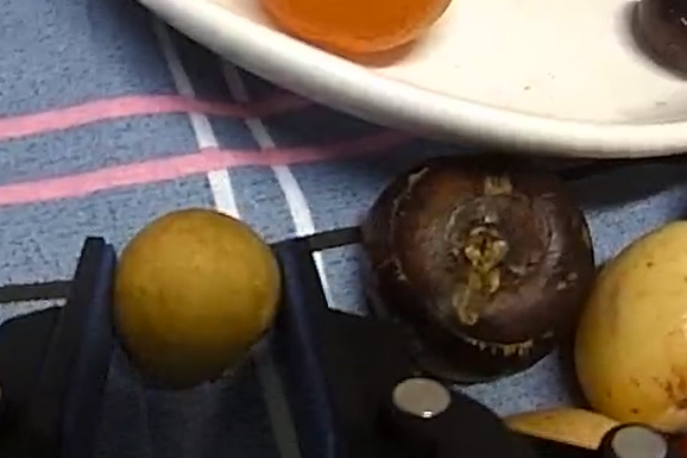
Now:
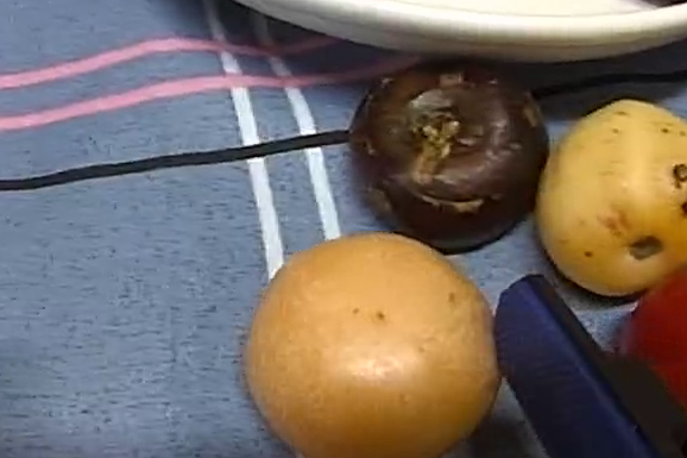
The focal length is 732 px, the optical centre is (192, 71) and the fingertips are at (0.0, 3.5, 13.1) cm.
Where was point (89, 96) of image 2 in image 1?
[24, 176]
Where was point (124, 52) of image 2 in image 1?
[65, 115]
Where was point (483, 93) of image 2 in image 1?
[536, 209]
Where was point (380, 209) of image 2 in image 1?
[406, 346]
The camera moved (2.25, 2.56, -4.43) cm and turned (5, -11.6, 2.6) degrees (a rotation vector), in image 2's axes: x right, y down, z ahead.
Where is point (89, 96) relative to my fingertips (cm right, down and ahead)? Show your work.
Match in image 1: (24, 176)
Lens distortion: small
With the camera's turn undone = (24, 176) rotated by (-5, 11.6, -2.6) degrees = (180, 243)
Shift in y = 243 − 96 = 147 px
Pixels from centre = 243 − 71 = 172 px
Depth = (focal length × move down − pixels from centre × move ahead) / shift = (732 × 2.56 − 172 × (-4.43)) / 147 = (1873.92 − (-761.96)) / 147 = 2635.88 / 147 = 17.9 cm
Right of the camera = (x − centre x) × depth / focal length = (89 − 192) × 17.9 / 732 = -2.5 cm
Down from the camera = (y − centre y) × depth / focal length = (96 − 71) × 17.9 / 732 = 0.6 cm
Offset = (right, down, depth) − fingertips = (-2.5, 0.6, 17.9) − (0.0, 3.5, 13.1) = (-2.5, -2.9, 4.8) cm
Between the fingers? no
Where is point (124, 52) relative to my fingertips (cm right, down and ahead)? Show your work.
Match in image 1: (65, 115)
Lens distortion: small
With the camera's turn undone = (65, 115) rotated by (-5, 11.6, -2.6) degrees = (218, 181)
Shift in y = 181 − 52 = 129 px
Pixels from centre = 181 − 71 = 110 px
Depth = (focal length × move down − pixels from centre × move ahead) / shift = (732 × 2.56 − 110 × (-4.43)) / 129 = (1873.92 − (-487.3)) / 129 = 2361.22 / 129 = 18.3 cm
Right of the camera = (x − centre x) × depth / focal length = (124 − 192) × 18.3 / 732 = -1.7 cm
Down from the camera = (y − centre y) × depth / focal length = (52 − 71) × 18.3 / 732 = -0.5 cm
Offset = (right, down, depth) − fingertips = (-1.7, -0.5, 18.3) − (0.0, 3.5, 13.1) = (-1.7, -4.0, 5.2) cm
Between the fingers? no
